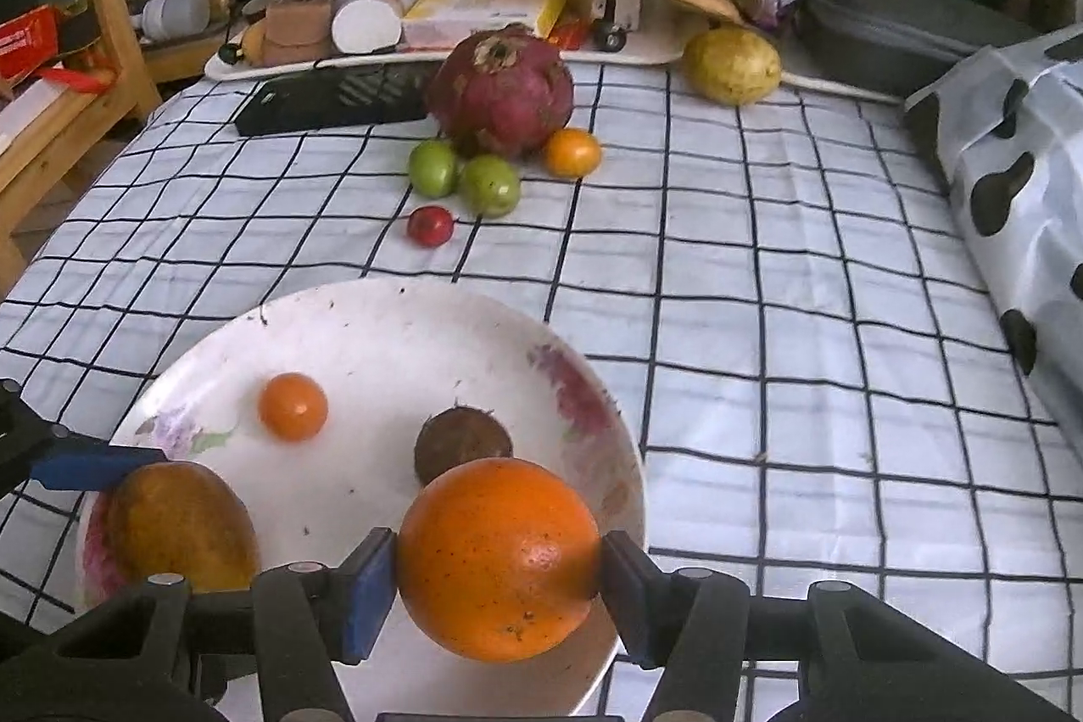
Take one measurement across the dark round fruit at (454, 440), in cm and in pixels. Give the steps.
Real span ≈ 3.1 cm
Edge pixels: (415, 454), (500, 425)
Span in pixels = √((500 − 415)² + (454 − 425)²) = 90 px
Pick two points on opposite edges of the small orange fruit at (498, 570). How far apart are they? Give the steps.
Real span ≈ 4.7 cm
Edge pixels: (498, 457), (498, 662)
Span in pixels = 662 − 457 = 205 px
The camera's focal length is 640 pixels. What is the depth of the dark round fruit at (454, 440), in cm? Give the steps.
Distance = focal length × real span ÷ span in pixels = 640 × 3.1 ÷ 90 = 22.0 cm
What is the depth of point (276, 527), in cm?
22.2
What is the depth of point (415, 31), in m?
0.431
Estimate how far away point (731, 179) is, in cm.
32.3
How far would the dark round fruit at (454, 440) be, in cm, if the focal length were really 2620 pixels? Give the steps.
Distance = focal length × real span ÷ span in pixels = 2620 × 3.1 ÷ 90 = 90.2 cm
